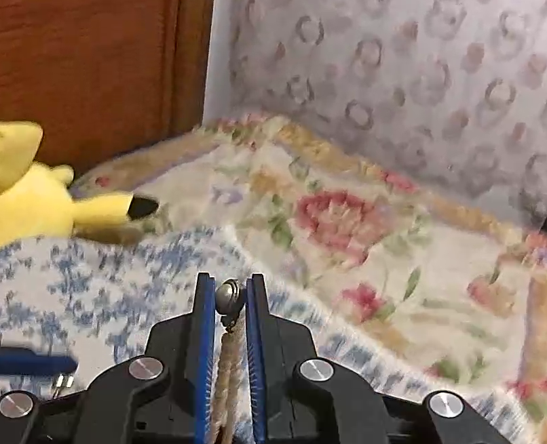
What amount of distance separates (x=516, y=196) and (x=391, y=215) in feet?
3.521

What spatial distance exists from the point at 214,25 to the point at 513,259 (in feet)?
6.035

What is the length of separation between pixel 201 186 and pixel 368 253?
17.68 inches

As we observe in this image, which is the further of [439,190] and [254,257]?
[439,190]

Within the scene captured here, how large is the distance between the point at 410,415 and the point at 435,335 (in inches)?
31.60

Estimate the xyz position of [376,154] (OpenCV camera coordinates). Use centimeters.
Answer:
(52.2, -33.0, 205.0)

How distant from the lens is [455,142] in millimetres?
1829

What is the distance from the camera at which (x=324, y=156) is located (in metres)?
1.343

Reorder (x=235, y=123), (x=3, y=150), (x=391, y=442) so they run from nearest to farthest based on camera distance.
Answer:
(x=391, y=442) → (x=3, y=150) → (x=235, y=123)

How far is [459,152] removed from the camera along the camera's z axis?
6.036 feet

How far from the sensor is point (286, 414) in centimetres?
7.5

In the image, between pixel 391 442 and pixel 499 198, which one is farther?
pixel 499 198

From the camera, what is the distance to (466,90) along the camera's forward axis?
1.693 metres

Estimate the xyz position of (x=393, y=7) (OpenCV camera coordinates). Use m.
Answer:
(0.572, -0.960, 1.680)

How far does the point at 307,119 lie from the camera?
213.8 cm

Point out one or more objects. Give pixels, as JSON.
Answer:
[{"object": "tan cord", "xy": [227, 379]}]

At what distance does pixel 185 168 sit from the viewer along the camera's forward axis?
110.0 cm

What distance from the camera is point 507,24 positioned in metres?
1.466
